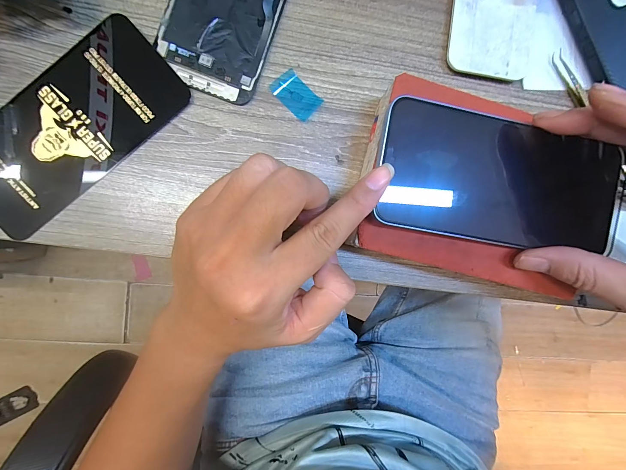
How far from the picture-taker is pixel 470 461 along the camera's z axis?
13.36 inches

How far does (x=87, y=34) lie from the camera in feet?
0.669

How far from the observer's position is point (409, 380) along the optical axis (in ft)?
1.258

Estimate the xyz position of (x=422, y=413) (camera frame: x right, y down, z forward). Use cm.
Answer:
(13.7, 22.4, 37.6)

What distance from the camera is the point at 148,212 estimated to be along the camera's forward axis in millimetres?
215

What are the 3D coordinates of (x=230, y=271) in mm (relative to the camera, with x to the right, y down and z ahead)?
(-40, 18, 144)

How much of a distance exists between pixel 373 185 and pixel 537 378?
50.46 inches

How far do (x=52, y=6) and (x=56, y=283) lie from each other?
94.9 centimetres

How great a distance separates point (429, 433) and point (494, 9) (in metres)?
0.414

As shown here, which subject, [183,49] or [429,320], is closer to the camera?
[183,49]

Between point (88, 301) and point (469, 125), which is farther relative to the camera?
point (88, 301)

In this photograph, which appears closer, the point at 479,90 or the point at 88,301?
the point at 479,90

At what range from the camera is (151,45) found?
0.683ft

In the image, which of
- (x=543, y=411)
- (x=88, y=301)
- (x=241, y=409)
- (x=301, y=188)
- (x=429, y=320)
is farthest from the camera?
(x=543, y=411)

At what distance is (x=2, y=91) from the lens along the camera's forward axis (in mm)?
200

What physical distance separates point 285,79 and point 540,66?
20.4 cm

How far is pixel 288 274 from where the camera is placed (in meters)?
0.151

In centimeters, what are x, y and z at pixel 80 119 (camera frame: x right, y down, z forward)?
(-15.9, -8.0, 20.6)

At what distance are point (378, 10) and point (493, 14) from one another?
88 millimetres

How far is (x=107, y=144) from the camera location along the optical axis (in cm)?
20.9

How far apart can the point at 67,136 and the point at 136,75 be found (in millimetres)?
63

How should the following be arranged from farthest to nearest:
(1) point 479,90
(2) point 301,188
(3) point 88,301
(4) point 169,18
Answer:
(3) point 88,301
(1) point 479,90
(4) point 169,18
(2) point 301,188

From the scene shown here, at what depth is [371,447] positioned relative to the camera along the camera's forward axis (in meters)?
0.291
